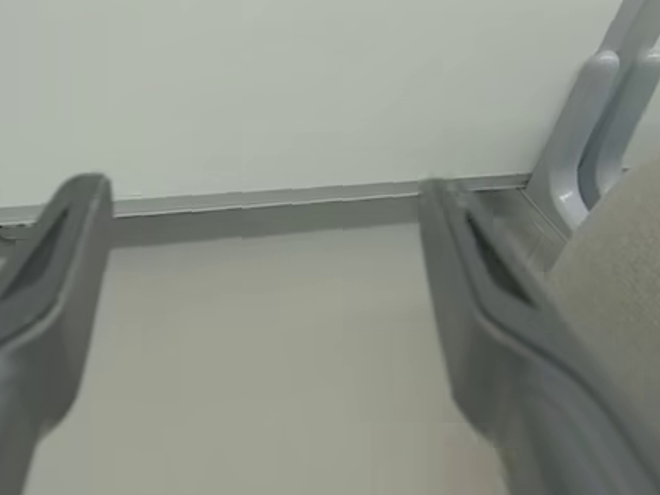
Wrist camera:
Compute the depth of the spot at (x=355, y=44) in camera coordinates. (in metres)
0.668 m.
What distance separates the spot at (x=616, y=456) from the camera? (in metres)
0.071 m.
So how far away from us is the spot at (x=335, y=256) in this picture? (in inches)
32.3 in.
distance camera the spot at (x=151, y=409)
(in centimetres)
63.3 cm.
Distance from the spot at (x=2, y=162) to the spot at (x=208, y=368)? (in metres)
0.249 m.
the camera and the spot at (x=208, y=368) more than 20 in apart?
Yes.
